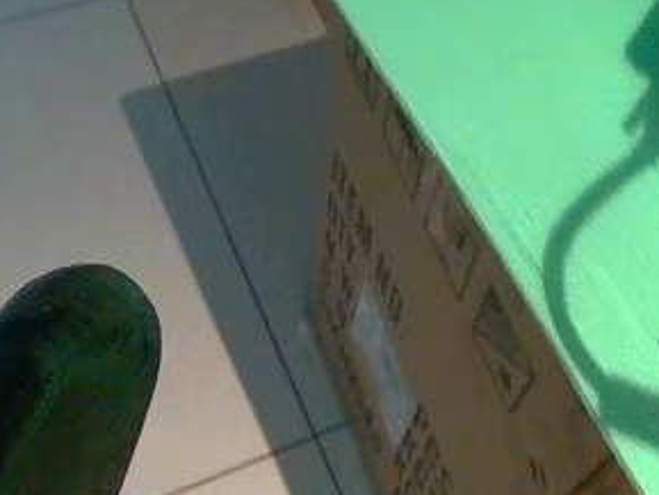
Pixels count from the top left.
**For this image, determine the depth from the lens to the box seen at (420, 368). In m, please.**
roughly 0.531 m

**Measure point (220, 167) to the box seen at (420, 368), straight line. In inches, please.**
roughly 17.4 in

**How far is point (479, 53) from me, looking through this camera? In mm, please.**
roughly 290 mm

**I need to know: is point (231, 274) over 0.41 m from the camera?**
yes

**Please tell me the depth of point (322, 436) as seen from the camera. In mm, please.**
roughly 817 mm

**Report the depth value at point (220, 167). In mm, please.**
roughly 915 mm

